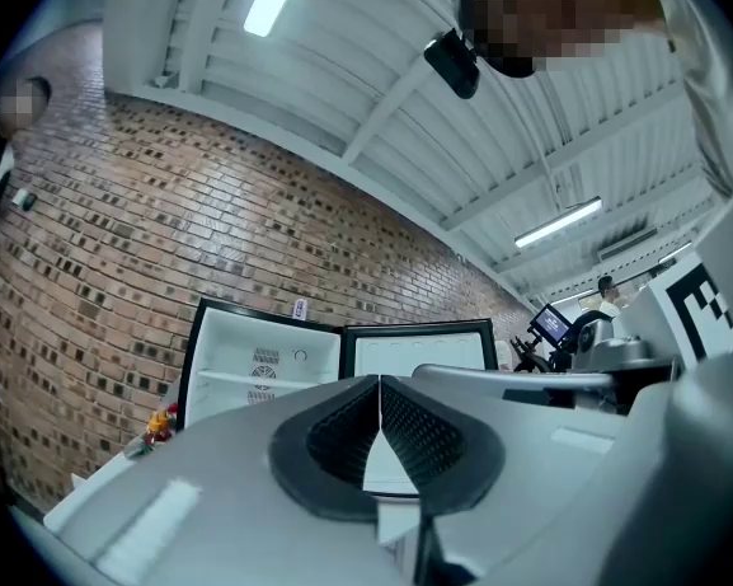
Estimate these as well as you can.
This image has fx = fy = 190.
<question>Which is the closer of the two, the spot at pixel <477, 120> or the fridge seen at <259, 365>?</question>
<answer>the fridge seen at <259, 365></answer>
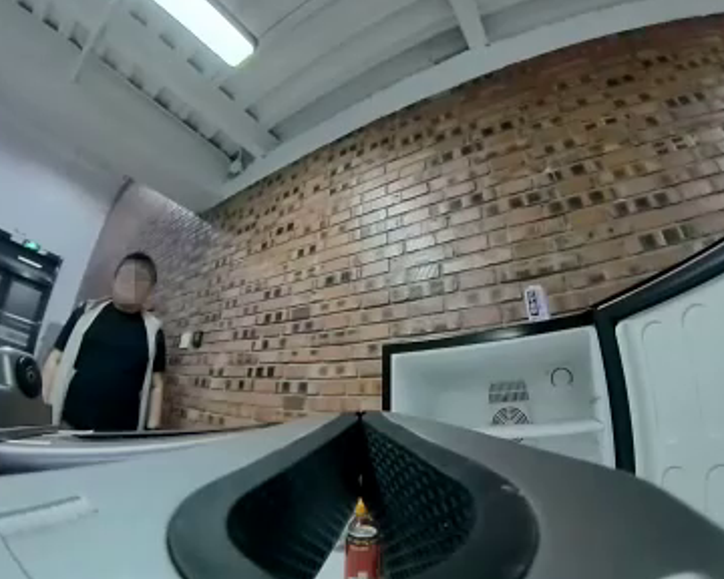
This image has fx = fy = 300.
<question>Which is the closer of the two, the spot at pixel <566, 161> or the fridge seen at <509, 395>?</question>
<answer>the fridge seen at <509, 395></answer>
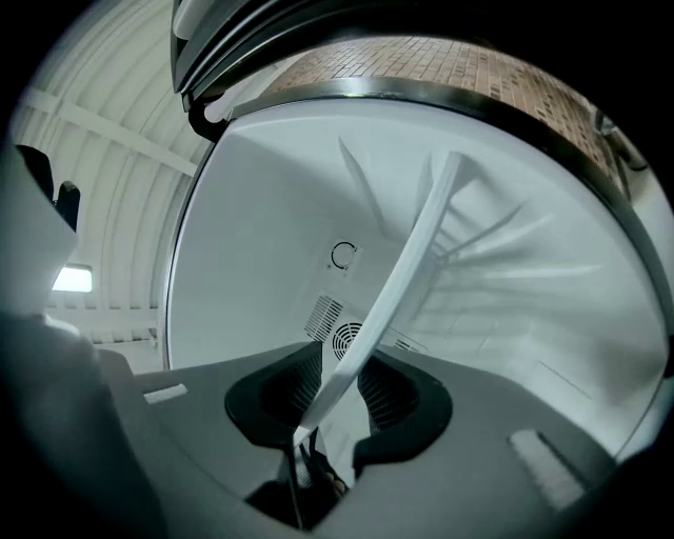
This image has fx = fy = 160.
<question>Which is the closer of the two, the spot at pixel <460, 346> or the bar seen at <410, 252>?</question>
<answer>the bar seen at <410, 252></answer>
